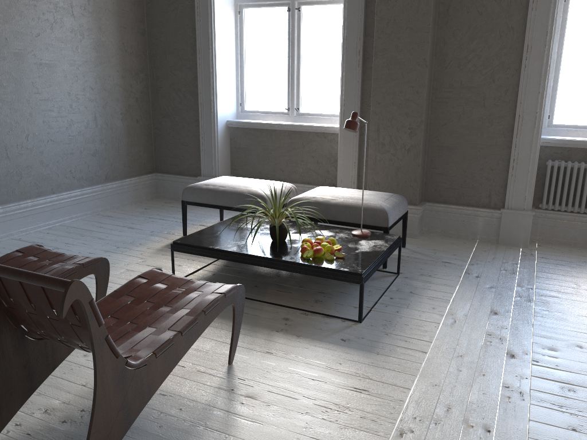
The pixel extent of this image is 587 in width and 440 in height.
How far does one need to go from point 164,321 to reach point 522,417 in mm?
1513

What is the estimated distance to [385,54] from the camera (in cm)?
423

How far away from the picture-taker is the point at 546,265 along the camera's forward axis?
385 centimetres

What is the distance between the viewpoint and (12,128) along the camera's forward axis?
4138 millimetres

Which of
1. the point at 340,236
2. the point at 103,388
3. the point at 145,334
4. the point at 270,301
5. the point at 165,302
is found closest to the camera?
the point at 103,388

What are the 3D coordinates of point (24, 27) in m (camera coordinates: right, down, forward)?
(-2.36, -1.56, 4.13)

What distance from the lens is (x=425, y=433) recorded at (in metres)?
1.95

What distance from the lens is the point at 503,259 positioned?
157 inches

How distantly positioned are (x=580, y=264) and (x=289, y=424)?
2.90 m

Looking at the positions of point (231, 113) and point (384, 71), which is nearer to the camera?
point (384, 71)

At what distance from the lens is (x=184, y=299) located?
227 centimetres

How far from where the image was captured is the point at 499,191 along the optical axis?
14.1 feet

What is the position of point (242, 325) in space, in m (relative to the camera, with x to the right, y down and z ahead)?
(-0.40, 0.58, 2.80)

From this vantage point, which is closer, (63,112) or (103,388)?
(103,388)

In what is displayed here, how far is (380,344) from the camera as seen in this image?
2.62m

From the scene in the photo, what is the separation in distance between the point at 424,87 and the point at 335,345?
2.47 metres

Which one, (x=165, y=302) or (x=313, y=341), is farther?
(x=313, y=341)

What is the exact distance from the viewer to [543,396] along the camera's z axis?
7.25ft

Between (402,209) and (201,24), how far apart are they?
2.82m

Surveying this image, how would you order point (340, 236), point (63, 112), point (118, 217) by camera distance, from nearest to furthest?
point (340, 236) < point (63, 112) < point (118, 217)

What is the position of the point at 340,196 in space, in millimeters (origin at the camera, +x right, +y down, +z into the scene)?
(192, -176, 3852)

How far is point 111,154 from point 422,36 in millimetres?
3212

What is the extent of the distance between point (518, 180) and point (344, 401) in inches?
110
